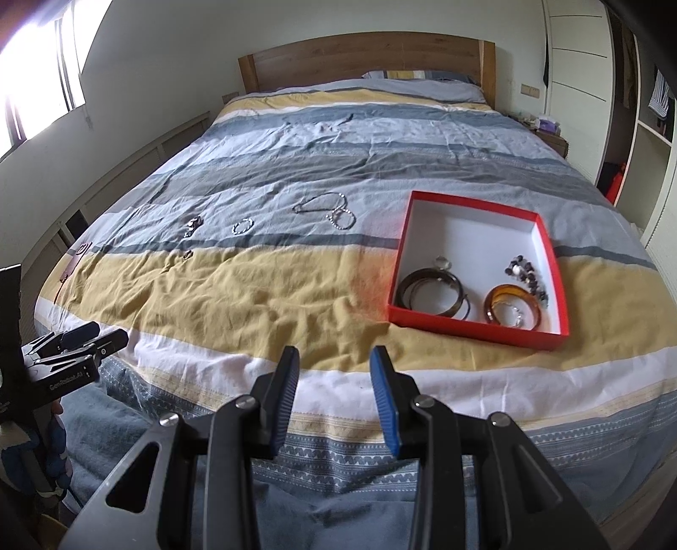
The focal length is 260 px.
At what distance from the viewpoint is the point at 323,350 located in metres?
0.255

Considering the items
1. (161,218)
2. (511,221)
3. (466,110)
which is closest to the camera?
(511,221)

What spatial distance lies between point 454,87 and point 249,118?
1217mm

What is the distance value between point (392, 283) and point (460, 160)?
0.457m

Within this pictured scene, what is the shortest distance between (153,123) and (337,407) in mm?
2058

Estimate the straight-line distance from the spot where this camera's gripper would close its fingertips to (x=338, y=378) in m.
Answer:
0.115

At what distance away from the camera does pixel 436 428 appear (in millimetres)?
64

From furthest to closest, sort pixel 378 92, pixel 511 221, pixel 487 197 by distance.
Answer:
pixel 378 92, pixel 487 197, pixel 511 221

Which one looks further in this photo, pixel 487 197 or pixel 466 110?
pixel 466 110

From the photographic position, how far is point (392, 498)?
15.1cm

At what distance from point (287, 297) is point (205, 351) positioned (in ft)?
0.383

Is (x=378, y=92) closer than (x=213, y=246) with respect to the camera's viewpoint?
No

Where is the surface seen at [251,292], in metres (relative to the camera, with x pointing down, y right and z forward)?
(0.009, -0.101, 0.303)

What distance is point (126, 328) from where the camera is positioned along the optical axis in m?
0.301

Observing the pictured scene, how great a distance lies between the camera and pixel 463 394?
19.3cm

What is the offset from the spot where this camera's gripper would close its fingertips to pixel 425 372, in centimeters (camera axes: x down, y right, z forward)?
(4.1, 7.9, 8.3)

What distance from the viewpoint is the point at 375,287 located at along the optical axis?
296 millimetres

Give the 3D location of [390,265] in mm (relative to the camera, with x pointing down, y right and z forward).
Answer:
(-24, 69, 317)

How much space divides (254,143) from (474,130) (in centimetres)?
78.9

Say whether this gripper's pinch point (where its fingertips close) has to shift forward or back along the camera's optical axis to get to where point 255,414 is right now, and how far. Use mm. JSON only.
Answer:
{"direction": "back", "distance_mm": 57}

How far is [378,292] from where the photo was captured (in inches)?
11.51

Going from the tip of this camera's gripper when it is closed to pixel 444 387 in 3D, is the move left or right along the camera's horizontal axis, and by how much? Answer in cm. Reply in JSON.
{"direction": "right", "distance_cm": 9.4}

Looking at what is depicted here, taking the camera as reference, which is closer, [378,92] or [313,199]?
[313,199]

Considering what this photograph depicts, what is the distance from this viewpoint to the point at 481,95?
1.069m

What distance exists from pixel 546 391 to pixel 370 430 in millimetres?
173

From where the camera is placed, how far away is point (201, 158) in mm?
790

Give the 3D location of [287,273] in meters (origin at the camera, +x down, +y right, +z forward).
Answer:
(-0.014, -0.059, 0.321)
